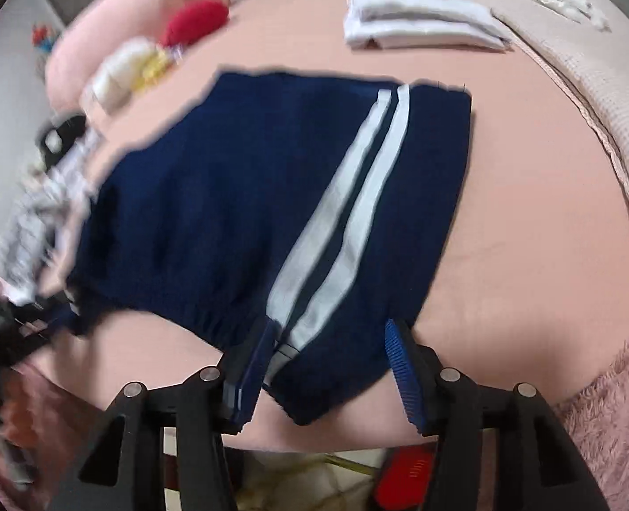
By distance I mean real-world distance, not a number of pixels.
Operator: What's the spatial distance between the spot at (355, 86) and the spot at (172, 247)? A rough figure will do.
Robot: 178 millimeters
Operator: Compare the spot at (312, 429) with the spot at (172, 247): which one is closer to the camera?
Robot: the spot at (312, 429)
Operator: Please verify whether the lens is less than 100 millimeters from the spot at (355, 86).
Robot: no
Operator: Can you tell how far the spot at (131, 301) is from the camera? A rough figure will do.
Robot: 168 millimeters
Operator: How far off is the spot at (304, 267) from whoever took this picture? A rough figure will do.
Robot: 138 millimeters
